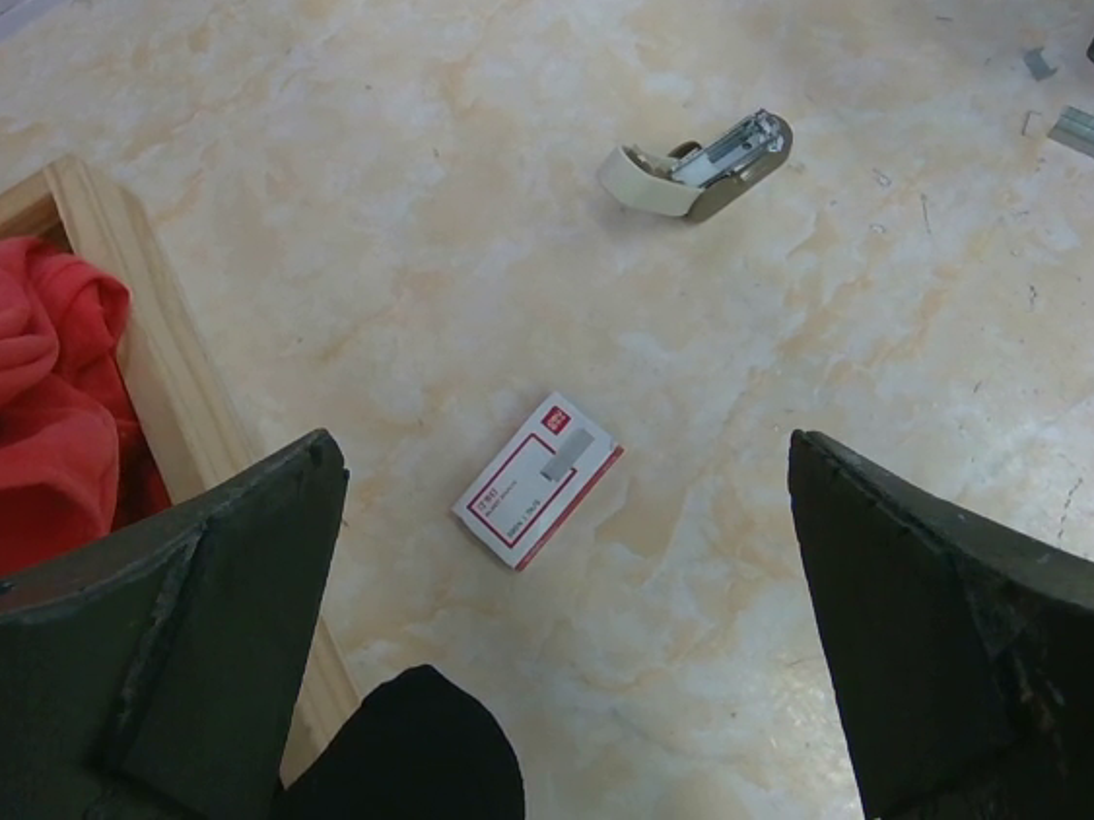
the small red-and-white box measured length ... 0.067 metres
object width the small red-and-white box ... 0.041 metres
the small cream stapler range from camera ... 0.341 metres
